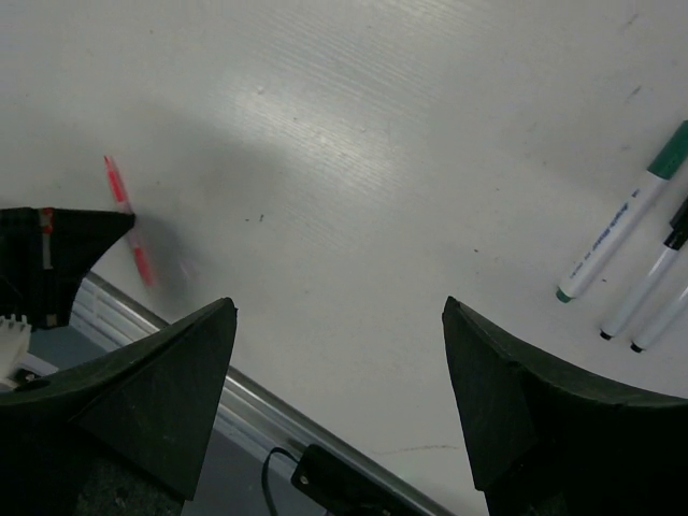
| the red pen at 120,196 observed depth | 41.8 centimetres. |
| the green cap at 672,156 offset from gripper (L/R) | Right by 17.7 centimetres. |
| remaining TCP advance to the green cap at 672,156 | 10.5 centimetres. |
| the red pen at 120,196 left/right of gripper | Left. |
